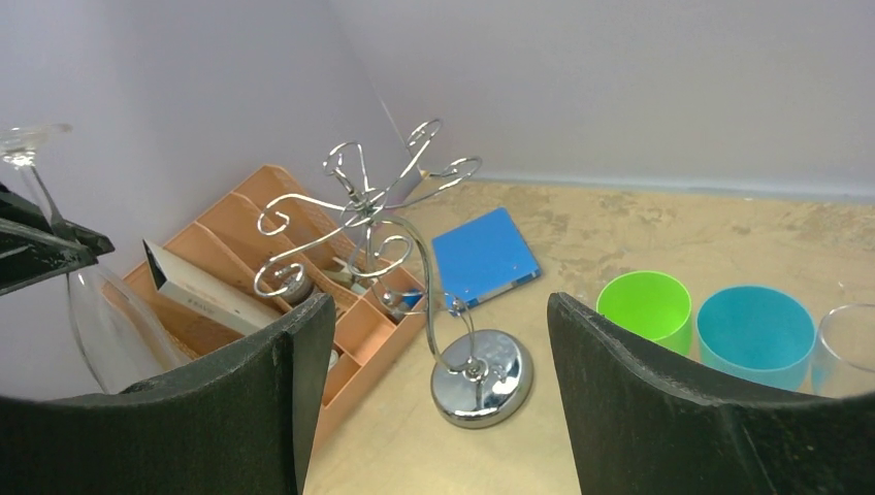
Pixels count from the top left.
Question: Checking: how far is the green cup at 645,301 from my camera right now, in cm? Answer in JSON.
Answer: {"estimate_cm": 44.6}

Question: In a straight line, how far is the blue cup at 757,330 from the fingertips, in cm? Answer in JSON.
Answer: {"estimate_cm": 37.4}

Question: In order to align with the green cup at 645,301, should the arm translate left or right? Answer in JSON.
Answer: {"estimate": "right"}

